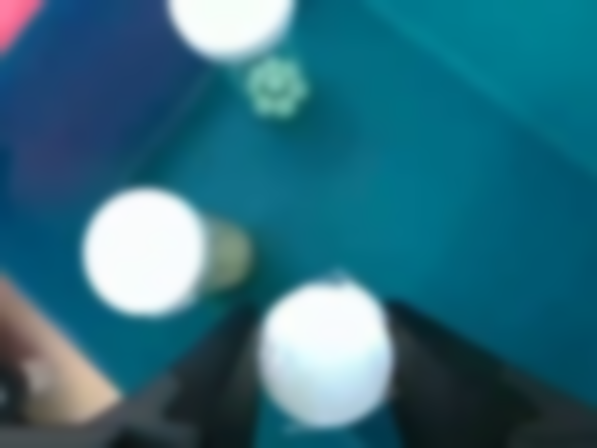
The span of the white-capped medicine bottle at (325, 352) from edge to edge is 1 inch.
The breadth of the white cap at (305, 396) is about 1 inch.
